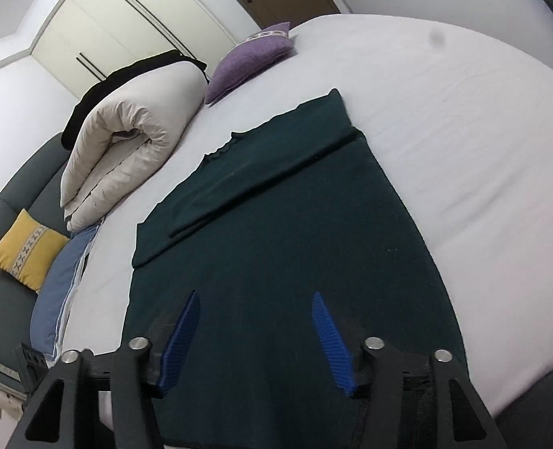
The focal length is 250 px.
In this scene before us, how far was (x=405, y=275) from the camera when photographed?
19.2 cm

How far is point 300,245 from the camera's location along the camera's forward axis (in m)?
0.271

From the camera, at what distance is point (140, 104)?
702 mm

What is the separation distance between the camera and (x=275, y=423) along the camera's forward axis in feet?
0.541

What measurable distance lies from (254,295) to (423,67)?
49.5cm

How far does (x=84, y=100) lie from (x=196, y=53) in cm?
197.8

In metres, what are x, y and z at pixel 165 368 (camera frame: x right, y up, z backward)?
(-0.035, -0.047, -0.065)

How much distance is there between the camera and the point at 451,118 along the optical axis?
9.96 inches

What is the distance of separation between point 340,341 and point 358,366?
1.3 cm

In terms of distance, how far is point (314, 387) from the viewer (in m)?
0.170

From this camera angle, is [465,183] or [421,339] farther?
[465,183]

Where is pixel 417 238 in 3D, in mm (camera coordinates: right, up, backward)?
(133, -12, -205)

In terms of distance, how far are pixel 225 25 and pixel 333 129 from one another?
2951mm

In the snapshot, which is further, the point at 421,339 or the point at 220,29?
the point at 220,29

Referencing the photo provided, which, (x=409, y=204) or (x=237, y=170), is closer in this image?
(x=409, y=204)

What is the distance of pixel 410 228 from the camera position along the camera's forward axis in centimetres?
21.5

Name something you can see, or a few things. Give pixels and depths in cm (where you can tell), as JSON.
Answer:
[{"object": "purple cushion", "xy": [250, 55], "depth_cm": 81.0}, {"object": "blue pillow", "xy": [58, 287], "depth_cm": 78.7}, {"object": "rolled beige duvet", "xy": [127, 135], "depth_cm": 82.8}, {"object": "yellow cushion", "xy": [27, 250]}]

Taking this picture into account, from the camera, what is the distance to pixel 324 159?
13.22 inches
